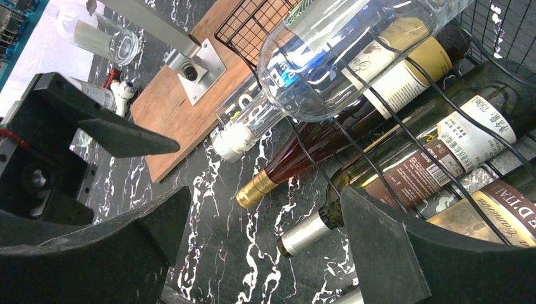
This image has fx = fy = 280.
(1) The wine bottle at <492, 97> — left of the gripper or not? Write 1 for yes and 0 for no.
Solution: 0
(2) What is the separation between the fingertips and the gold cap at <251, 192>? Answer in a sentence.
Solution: I estimate 235 mm.
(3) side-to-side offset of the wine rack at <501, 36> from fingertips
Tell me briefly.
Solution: 256 mm right, approximately.
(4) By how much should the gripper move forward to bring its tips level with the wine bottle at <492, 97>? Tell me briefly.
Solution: Approx. 100 mm.
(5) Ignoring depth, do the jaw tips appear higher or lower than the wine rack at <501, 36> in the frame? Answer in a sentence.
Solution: In the frame, the jaw tips appear lower than the wine rack at <501, 36>.
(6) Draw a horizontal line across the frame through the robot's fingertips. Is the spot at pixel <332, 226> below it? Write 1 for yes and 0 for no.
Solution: 1.
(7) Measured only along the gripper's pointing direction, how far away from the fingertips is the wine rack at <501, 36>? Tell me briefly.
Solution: Still 201 mm.
